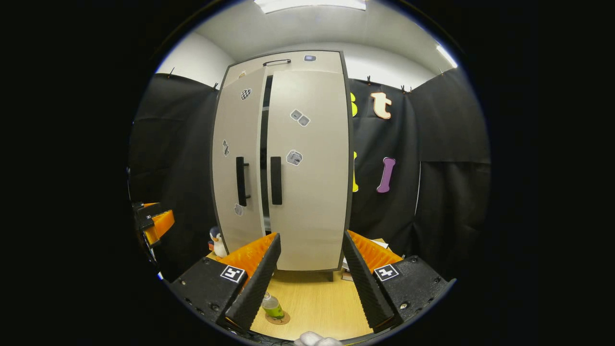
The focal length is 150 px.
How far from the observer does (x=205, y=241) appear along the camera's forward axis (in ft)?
2.689

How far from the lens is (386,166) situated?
3.092 ft

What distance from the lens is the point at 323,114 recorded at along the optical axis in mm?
381

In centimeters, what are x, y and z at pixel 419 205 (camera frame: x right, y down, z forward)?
(94.9, 20.1, 93.6)

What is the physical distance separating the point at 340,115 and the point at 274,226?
1.435ft

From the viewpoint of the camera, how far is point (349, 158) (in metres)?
0.413

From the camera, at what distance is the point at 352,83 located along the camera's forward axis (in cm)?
83.7

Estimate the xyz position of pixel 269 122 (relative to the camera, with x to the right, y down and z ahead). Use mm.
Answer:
(-110, -201, 371)

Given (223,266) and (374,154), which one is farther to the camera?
(374,154)

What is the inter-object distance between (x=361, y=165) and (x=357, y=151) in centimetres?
11.2

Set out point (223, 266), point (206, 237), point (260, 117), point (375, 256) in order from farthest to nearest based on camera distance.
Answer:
point (206, 237)
point (260, 117)
point (375, 256)
point (223, 266)

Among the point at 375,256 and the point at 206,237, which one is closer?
the point at 375,256

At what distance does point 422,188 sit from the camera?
910 mm

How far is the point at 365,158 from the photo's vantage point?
93.6 centimetres

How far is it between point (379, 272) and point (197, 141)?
3.848ft

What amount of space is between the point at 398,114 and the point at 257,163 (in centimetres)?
116.5

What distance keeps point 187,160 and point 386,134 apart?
147.1cm

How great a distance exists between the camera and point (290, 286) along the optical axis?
47.0 cm

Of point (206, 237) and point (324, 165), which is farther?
point (206, 237)

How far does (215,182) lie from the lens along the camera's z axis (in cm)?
44.5

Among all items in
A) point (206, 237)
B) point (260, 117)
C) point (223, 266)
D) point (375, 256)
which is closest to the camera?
point (223, 266)

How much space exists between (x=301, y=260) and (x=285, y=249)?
8.3cm

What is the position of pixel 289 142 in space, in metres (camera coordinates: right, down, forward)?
(-0.050, -0.133, 0.389)
